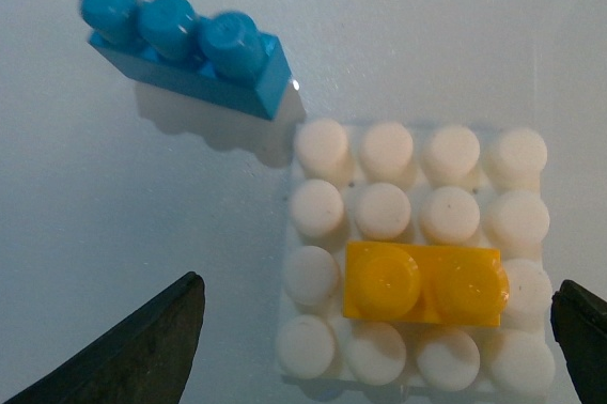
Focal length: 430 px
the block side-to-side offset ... 2.5cm to the right
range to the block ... 16.7cm
